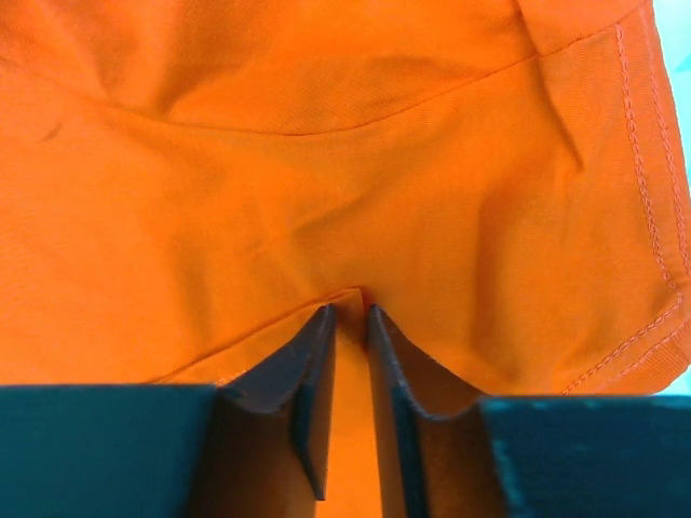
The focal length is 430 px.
Need to know if the spot at 610,278 is further from the camera than the spot at 15,371. Yes or no?

No.

Depth of the spot at 327,494 from the viewer, in cm? Roughly is fine. Digits only.

19

is the spot at 82,78 closer than 27 centimeters to the camera
Yes or no?

Yes.

Find the distance between the spot at 15,371 and the spot at 474,91. In cm, please. Roughly is fine. Digits only.

21

